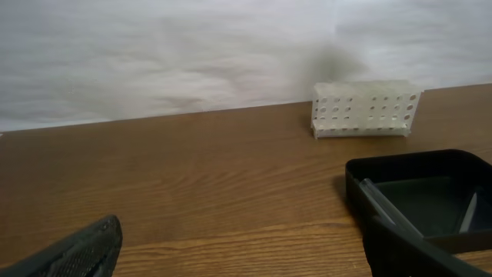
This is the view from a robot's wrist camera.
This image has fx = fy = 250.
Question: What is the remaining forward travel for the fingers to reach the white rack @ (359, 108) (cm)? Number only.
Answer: 38

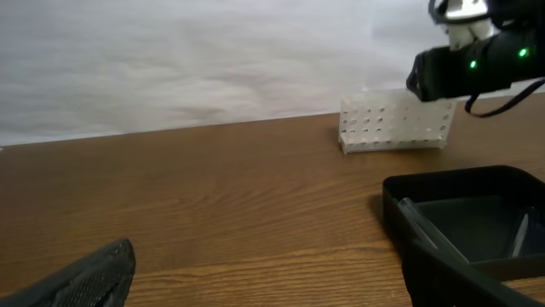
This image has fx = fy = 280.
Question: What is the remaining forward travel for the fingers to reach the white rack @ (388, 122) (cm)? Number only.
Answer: 38

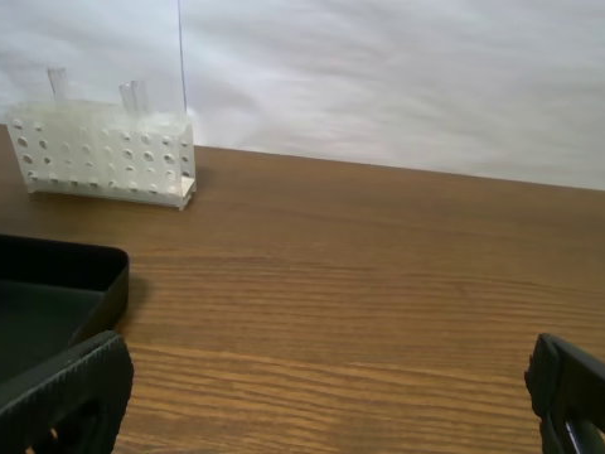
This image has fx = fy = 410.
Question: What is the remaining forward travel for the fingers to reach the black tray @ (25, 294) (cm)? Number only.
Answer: 19

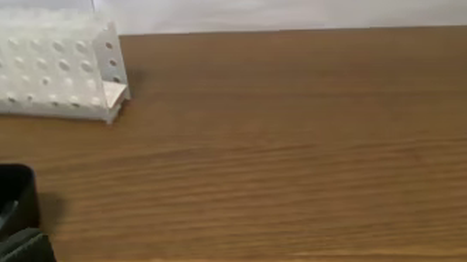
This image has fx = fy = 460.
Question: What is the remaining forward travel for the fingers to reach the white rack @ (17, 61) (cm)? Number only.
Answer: 33

